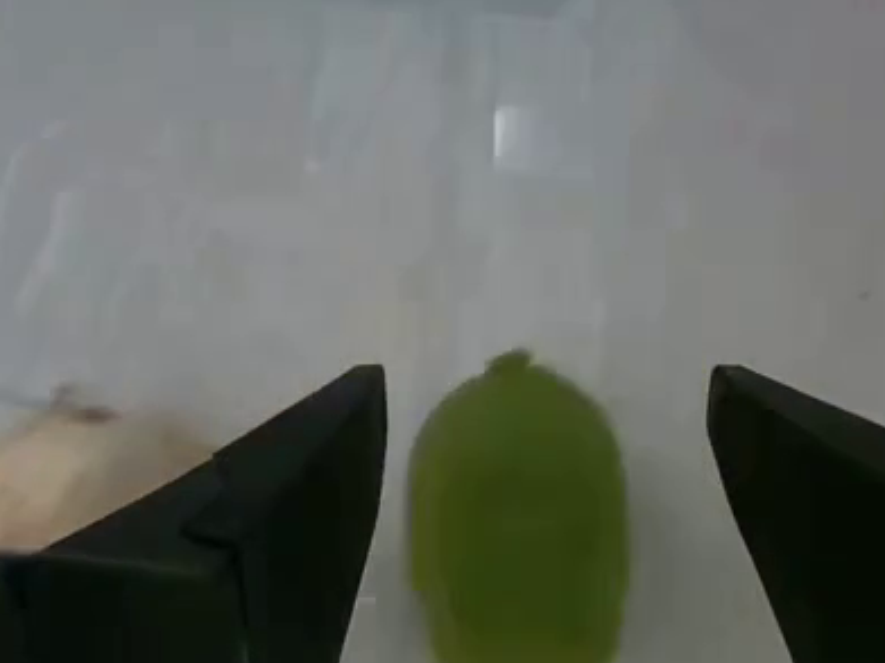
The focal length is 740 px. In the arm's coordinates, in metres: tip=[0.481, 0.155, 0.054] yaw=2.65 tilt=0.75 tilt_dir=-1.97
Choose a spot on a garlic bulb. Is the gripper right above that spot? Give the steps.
Garlic bulb: pixel (28, 494)
Going straight down, the gripper lands at: (558, 454)
Offset right in the image ≈ -0.085 m
Offset up in the image ≈ -0.011 m
Image right, in the arm's axes = (cos(yaw), sin(yaw)) = (cos(2.65), sin(2.65)) = (-0.882, 0.472)
Image up, in the arm's axes = (-sin(yaw), cos(yaw)) = (-0.472, -0.882)
Move = offset right · image right + offset up · image up = -0.085 · (-0.882, 0.472) + (-0.011) · (-0.472, -0.882) = (0.080, -0.030) m
Target = tip + move = (0.481, 0.155) + (0.080, -0.030) = (0.561, 0.125) m
Length of the move = √(0.080² + (-0.030)²) = 0.085 m
Lined up (within 0.02 m)? 0.085 ≥ 0.02, so no
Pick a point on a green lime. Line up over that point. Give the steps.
Green lime: pixel (519, 526)
Going straight down, the gripper lands at: (558, 454)
Offset right in the image ≈ -0.008 m
Offset up in the image ≈ -0.013 m
Image right, in the arm's axes = (cos(yaw), sin(yaw)) = (cos(2.65), sin(2.65)) = (-0.882, 0.472)
Image up, in the arm's axes = (-sin(yaw), cos(yaw)) = (-0.472, -0.882)
Move = offset right · image right + offset up · image up = -0.008 · (-0.882, 0.472) + (-0.013) · (-0.472, -0.882) = (0.013, 0.008) m
Target = tip + move = (0.481, 0.155) + (0.013, 0.008) = (0.494, 0.163) m
Length of the move = √(0.013² + 0.008²) = 0.015 m
Lined up before the move (within 0.02 m)? 0.015 < 0.02, so yes
